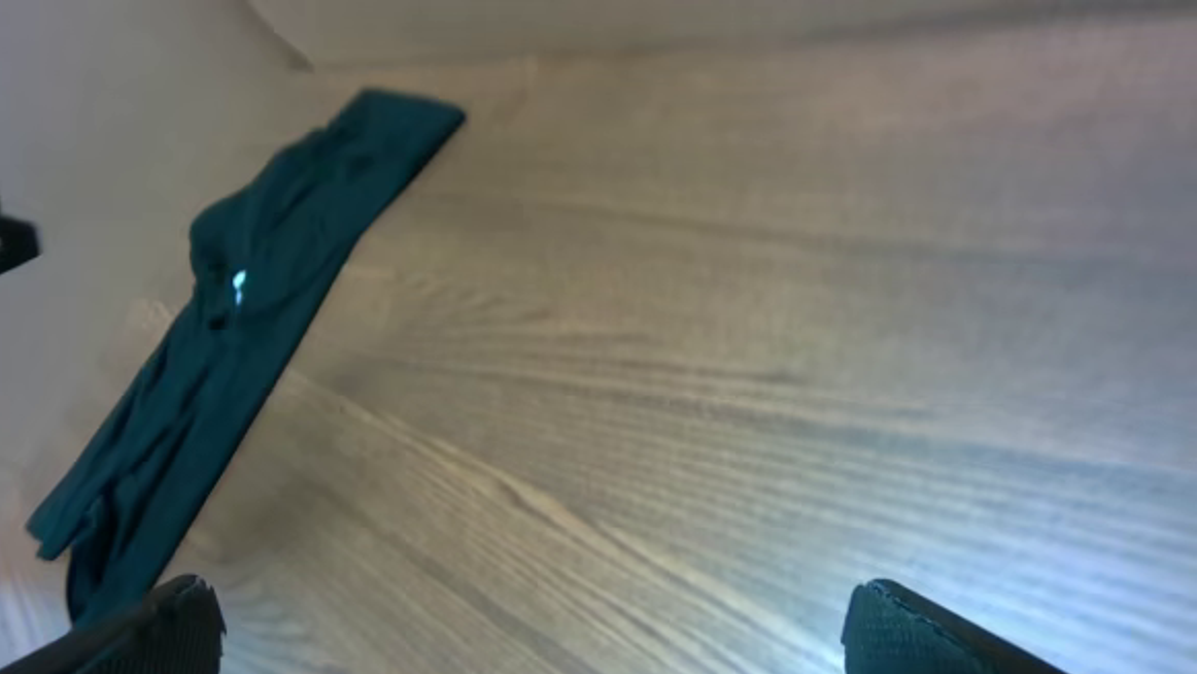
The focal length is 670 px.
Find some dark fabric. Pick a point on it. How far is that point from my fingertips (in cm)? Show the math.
Where the fingertips would meet: pixel (530, 613), depth: about 9.5 cm
Dark fabric: pixel (279, 233), depth: about 72.9 cm
Ahead = object depth - fingertip depth = 72.9 - 9.5 = 63.4 cm
Right of the fingertips: about -27.6 cm
Down from the fingertips: about -18.1 cm
Total distance = sqrt(ahead^2 + right^2 + down^2) = sqrt(63.4^2 + (-27.6)^2 + (-18.1)^2) = 71.5 cm
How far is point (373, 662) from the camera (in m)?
0.437
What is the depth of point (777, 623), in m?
0.326
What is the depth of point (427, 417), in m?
0.508
